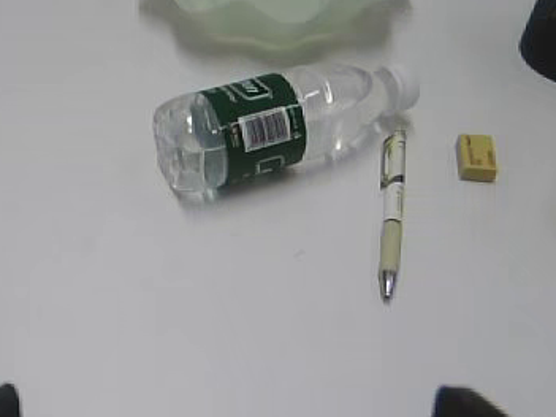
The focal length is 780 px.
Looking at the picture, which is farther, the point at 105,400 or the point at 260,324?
the point at 260,324

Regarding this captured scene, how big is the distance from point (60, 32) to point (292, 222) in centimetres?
24.6

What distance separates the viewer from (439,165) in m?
0.520

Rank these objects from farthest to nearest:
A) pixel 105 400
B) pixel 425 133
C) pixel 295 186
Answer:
1. pixel 425 133
2. pixel 295 186
3. pixel 105 400

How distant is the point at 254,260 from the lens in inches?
17.56

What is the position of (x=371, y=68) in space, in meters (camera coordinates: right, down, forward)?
(0.068, -0.102, 0.585)

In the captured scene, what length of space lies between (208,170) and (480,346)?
177 millimetres

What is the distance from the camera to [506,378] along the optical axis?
0.412 metres

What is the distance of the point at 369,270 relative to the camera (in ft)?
1.478

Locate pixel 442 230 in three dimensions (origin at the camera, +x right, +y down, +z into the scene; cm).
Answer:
(9.8, 1.4, 47.9)

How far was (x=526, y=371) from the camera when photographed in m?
0.416

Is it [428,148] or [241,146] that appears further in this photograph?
[428,148]

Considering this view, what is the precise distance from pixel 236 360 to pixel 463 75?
0.992 ft

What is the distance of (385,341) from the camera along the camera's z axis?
419mm

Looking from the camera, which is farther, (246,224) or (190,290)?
(246,224)

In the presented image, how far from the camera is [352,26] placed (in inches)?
24.37

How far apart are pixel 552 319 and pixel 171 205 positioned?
0.223m

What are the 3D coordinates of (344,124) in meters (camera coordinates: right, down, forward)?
(0.041, -0.053, 0.496)

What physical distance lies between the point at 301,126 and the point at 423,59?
0.573ft

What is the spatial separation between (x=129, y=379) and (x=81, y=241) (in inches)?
3.78

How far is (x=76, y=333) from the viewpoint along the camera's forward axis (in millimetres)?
398

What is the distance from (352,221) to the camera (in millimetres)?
476

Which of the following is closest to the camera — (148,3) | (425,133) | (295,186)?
(295,186)
